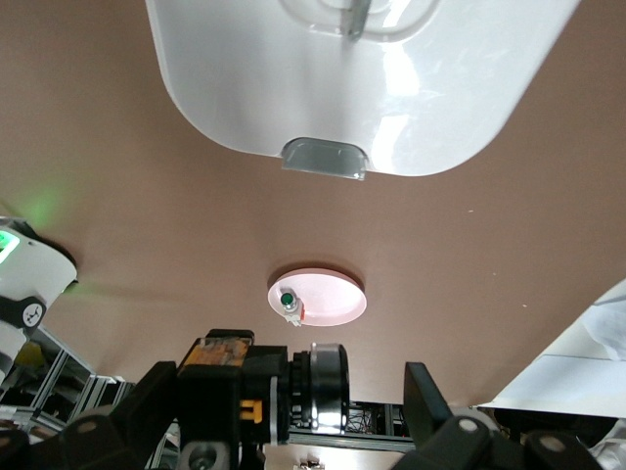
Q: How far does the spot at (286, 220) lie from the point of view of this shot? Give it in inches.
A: 22.4 in.
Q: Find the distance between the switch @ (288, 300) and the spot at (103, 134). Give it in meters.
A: 0.405 m.
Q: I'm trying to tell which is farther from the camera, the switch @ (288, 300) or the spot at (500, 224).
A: The switch @ (288, 300).
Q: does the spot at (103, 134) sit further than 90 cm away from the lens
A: No.
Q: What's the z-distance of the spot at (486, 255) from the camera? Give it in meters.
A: 0.593 m.
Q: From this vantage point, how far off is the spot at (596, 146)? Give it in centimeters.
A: 43.2 cm.
